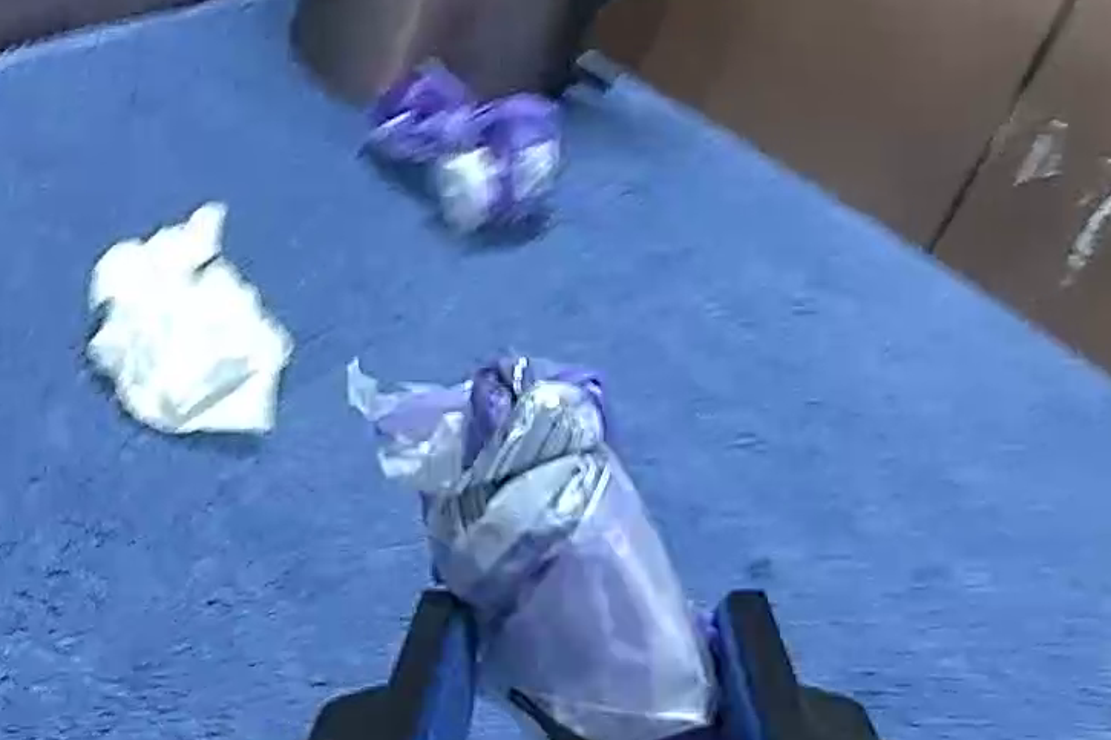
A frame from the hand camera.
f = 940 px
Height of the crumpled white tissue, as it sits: 2.9 cm
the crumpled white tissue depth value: 25.6 cm
